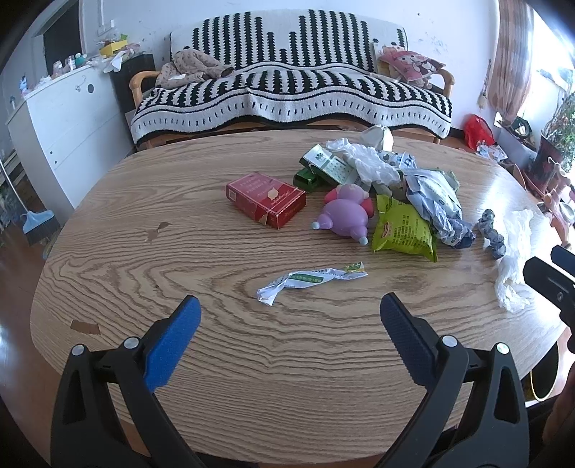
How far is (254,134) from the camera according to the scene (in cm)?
44.8

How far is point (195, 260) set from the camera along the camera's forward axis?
0.775 ft

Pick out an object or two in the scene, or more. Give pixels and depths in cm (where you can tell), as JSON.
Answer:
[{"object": "purple pig-shaped toy", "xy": [346, 214], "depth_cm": 23.4}, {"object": "crumpled white tissue", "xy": [370, 162], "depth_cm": 29.0}, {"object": "red cigarette box", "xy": [266, 200], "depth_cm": 26.4}, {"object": "lime-green snack bag", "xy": [402, 234], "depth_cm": 21.1}, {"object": "wooden tabletop", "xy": [215, 353], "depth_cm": 17.0}, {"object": "small dark crumpled wad", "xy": [491, 234]}]

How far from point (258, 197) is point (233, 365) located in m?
0.190

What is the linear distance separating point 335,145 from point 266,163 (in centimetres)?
12.1

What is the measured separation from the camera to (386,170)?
10.90 inches

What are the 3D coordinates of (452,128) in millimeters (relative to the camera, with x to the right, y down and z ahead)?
(1631, -1042, 1560)

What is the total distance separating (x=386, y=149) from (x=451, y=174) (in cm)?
12.7

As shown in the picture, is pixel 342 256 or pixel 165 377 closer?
pixel 165 377

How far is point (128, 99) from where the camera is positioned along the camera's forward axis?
1.047 m

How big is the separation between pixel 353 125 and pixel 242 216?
859 millimetres

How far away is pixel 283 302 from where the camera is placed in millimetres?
204

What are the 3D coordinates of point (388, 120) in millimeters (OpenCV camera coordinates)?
(466, -523, 858)

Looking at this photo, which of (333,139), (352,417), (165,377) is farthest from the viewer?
(333,139)

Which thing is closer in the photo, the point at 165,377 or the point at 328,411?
the point at 165,377

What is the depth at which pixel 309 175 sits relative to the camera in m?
0.296

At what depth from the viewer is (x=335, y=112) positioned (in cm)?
84.7

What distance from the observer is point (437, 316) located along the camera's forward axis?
0.597 ft
